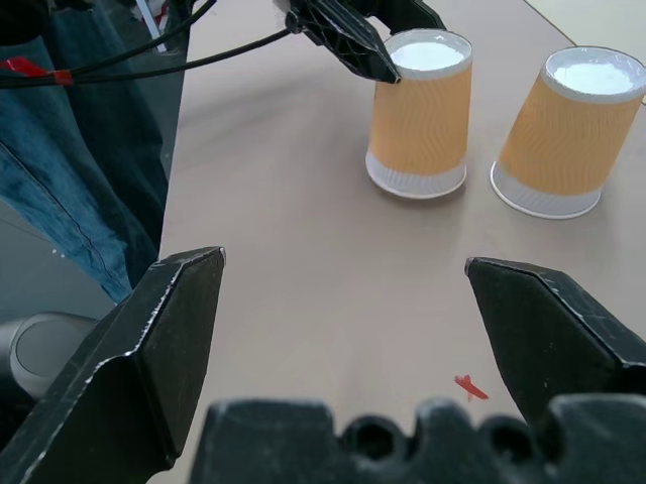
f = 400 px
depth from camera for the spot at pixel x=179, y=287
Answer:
Close to 7.0 centimetres.
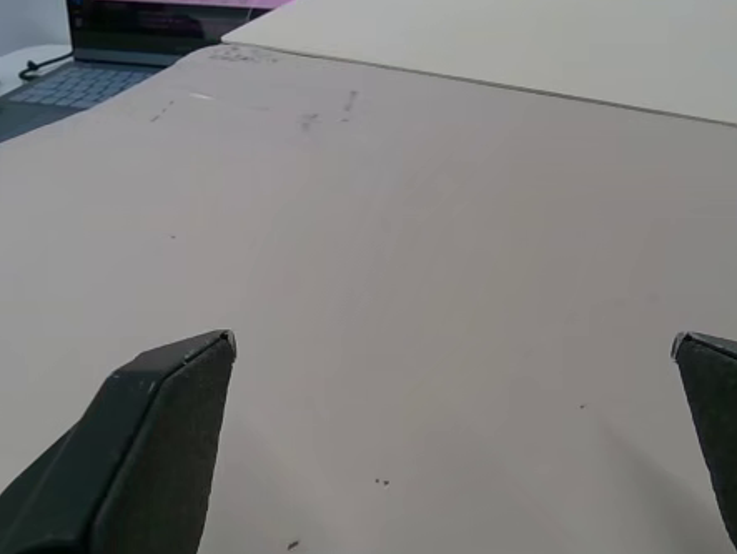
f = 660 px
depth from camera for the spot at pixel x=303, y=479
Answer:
Close to 12.2 centimetres.
